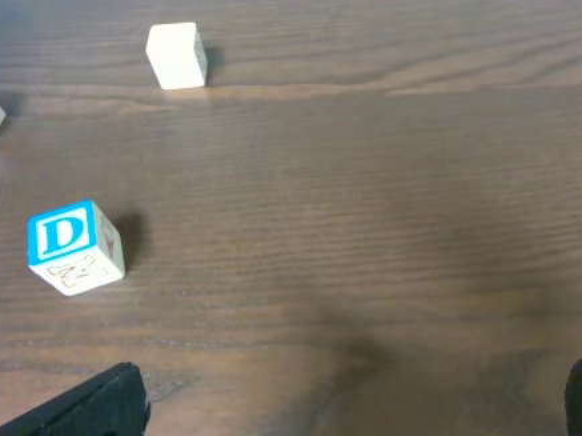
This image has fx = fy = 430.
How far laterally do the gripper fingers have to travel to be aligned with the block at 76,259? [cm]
Maybe 12.4cm to the left.
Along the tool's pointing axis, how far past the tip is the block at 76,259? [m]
0.100m from the fingertips.
